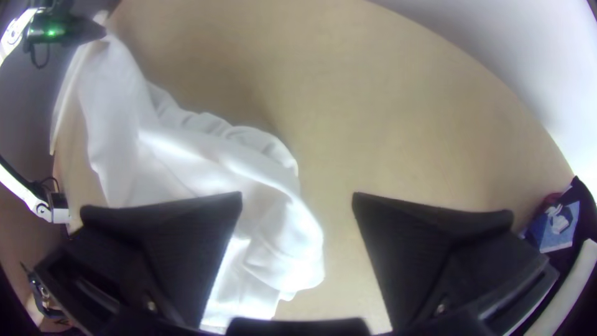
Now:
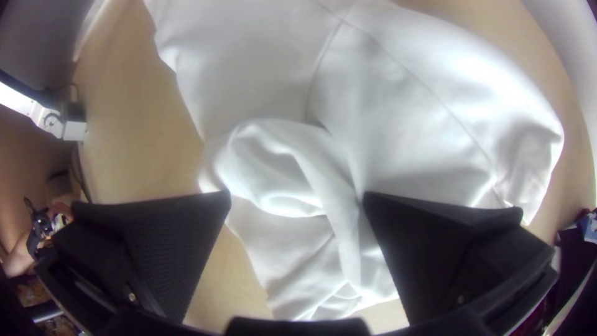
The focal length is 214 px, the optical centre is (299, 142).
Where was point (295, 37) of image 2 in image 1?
[134, 157]
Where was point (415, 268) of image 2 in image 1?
on the gripper
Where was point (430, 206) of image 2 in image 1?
on the gripper
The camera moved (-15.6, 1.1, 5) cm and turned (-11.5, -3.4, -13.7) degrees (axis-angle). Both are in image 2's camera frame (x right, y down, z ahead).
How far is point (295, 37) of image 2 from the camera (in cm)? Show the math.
Same point in image 1: (134, 157)
Lens distortion: too large to triangulate
Depth ≈ 13.1 cm
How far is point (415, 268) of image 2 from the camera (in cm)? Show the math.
Same point in image 1: it moves with the camera, so can't triangulate
Depth ≈ 5.7 cm
